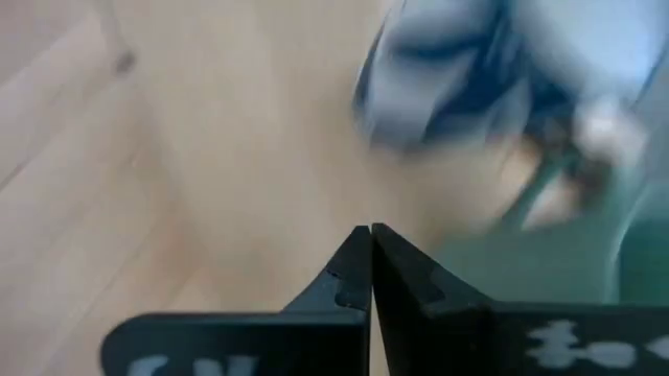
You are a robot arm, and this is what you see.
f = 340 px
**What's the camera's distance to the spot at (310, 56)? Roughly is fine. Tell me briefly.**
The depth of the spot at (310, 56) is 36 centimeters.

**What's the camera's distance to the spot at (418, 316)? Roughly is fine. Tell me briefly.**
The depth of the spot at (418, 316) is 6 centimeters.

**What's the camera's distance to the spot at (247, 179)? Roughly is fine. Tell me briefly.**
The depth of the spot at (247, 179) is 30 centimeters.

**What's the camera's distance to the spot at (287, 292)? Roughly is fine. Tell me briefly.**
The depth of the spot at (287, 292) is 30 centimeters.

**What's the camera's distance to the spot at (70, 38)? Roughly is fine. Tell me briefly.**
The depth of the spot at (70, 38) is 27 centimeters.

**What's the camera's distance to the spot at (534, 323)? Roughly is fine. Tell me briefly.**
The depth of the spot at (534, 323) is 3 centimeters.

